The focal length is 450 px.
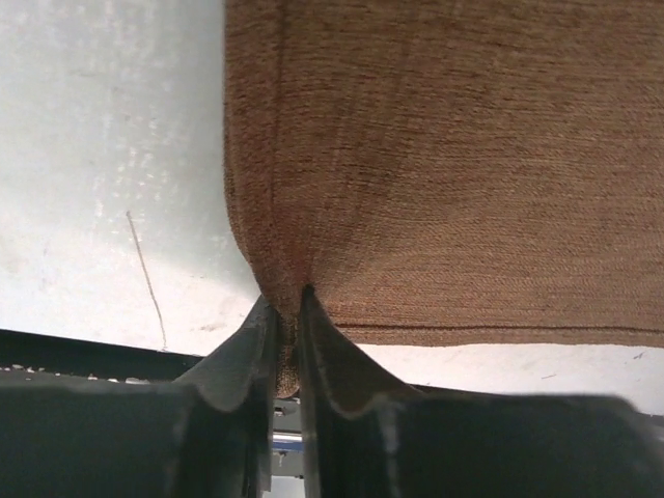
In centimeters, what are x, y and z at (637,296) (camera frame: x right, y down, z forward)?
(10.9, 1.7, 16.9)

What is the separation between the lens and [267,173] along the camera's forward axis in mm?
106

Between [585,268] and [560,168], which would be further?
[585,268]

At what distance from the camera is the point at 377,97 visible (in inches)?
3.75

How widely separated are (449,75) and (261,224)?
0.186 feet

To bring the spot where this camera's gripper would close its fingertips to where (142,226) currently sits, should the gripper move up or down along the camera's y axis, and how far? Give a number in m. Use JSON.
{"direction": "up", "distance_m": 0.023}

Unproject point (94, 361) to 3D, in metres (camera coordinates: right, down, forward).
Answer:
(-0.095, 0.045, 0.171)

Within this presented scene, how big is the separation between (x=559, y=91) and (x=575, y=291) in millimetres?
87

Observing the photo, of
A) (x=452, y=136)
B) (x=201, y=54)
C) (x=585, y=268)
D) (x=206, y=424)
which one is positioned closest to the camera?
(x=206, y=424)

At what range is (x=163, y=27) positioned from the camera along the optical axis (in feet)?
0.258

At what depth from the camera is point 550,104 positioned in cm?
10.3

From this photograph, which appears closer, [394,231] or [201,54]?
[201,54]

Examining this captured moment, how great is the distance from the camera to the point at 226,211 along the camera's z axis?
0.116 meters

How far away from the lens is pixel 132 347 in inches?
6.69

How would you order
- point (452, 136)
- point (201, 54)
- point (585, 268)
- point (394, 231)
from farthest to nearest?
point (585, 268)
point (394, 231)
point (452, 136)
point (201, 54)

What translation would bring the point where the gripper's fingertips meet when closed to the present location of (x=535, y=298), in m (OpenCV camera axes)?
(0.086, 0.000, 0.015)

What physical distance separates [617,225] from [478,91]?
0.234 ft

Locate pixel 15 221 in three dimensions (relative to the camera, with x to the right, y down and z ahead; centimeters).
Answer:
(-8.2, -0.7, 10.9)

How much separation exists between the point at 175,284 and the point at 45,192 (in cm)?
4.7

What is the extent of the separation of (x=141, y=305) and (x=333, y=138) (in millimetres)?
88

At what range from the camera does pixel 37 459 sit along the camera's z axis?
28mm

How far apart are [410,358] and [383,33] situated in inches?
5.65

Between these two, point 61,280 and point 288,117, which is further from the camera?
point 61,280

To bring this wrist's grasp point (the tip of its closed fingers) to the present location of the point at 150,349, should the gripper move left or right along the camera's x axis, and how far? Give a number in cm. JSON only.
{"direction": "left", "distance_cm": 5.5}

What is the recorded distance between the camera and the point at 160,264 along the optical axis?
0.423 feet

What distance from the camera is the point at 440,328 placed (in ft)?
0.565

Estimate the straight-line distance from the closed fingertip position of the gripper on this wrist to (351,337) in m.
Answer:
0.033
